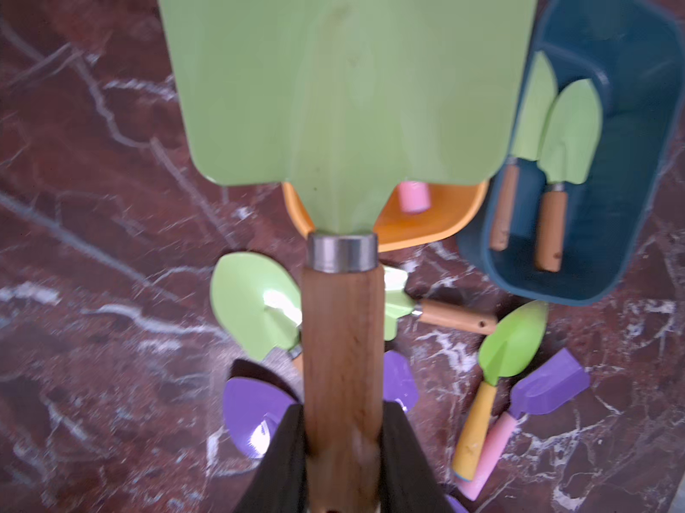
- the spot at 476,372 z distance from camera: 34.9 cm.
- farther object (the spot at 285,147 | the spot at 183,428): The spot at 183,428.
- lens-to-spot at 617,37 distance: 26.3 cm.
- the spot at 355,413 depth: 6.7 cm.
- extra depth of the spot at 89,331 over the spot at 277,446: 19.6 cm.
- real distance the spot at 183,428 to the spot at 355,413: 30.5 cm.
